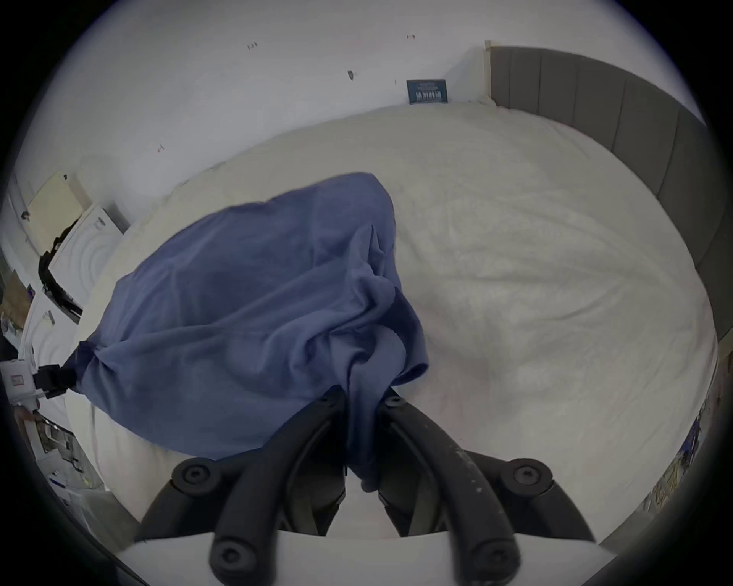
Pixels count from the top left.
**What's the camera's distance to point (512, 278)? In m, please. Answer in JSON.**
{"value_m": 0.149}

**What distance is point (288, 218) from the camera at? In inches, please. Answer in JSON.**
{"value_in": 8.7}

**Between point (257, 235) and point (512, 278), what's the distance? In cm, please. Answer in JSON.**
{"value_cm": 25.4}

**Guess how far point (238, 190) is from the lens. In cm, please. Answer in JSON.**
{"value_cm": 35.7}

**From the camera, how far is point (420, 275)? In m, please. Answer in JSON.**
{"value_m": 0.167}

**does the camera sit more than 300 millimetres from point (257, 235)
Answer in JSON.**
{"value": false}

